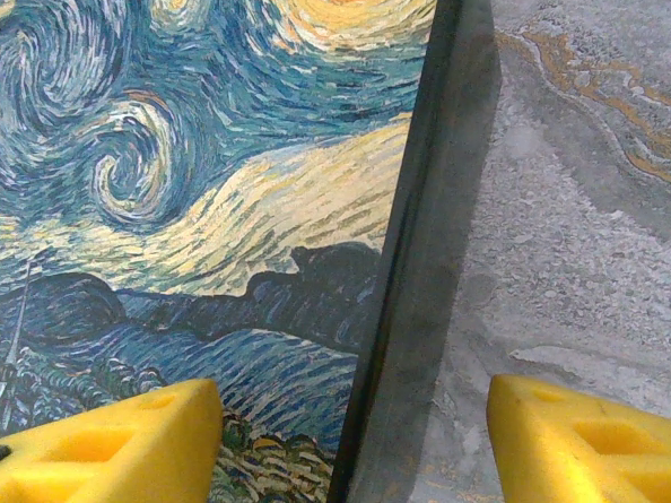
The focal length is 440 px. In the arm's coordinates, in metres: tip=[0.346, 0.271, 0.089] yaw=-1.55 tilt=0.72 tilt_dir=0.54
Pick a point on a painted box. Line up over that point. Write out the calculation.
Painted box: pixel (190, 188)
Going straight down, the gripper lands at: (355, 399)
Error right in the image ≈ -0.034 m
Error up in the image ≈ 0.047 m
Image right, in the arm's axes = (cos(yaw), sin(yaw)) = (cos(-1.55), sin(-1.55)) = (0.021, -1.000)
Image up, in the arm's axes = (-sin(yaw), cos(yaw)) = (1.000, 0.021)
Move = error right · image right + error up · image up = -0.034 · (0.021, -1.000) + 0.047 · (1.000, 0.021) = (0.046, 0.035) m
Target = tip + move = (0.346, 0.271) + (0.046, 0.035) = (0.392, 0.306) m
Length of the move = √(0.046² + 0.035²) = 0.058 m
Lined up before the move (within 0.02 m)? 0.058 ≥ 0.02, so no
